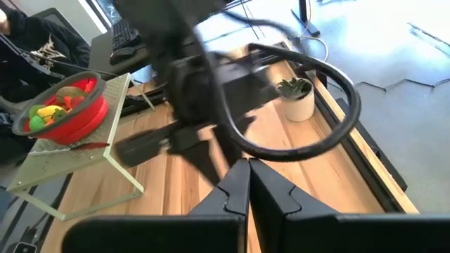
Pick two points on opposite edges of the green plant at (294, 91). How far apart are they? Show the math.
Physical size ≈ 5.3 cm
Edge pixels: (294, 77), (294, 99)
Size in pixels = 99 - 77 = 22 px
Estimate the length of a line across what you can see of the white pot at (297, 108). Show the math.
Physical size ≈ 7.0 cm
Edge pixels: (283, 111), (313, 103)
Size in pixels = sqrt((313 - 283)^2 + (111 - 103)^2) = 31 px
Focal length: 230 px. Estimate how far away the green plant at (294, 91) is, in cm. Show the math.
Distance from the camera = focal length * physical size / size in pixels = 230 * 5.3 / 22 = 55.4 cm
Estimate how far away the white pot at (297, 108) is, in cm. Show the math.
Distance from the camera = focal length * physical size / size in pixels = 230 * 7.0 / 31 = 51.9 cm
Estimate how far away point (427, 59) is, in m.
1.691
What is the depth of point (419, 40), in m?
1.857
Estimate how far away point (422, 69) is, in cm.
164.7
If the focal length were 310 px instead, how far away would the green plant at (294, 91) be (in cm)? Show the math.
Distance from the camera = focal length * physical size / size in pixels = 310 * 5.3 / 22 = 74.7 cm
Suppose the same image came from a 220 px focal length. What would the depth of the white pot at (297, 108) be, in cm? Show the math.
Distance from the camera = focal length * physical size / size in pixels = 220 * 7.0 / 31 = 49.7 cm
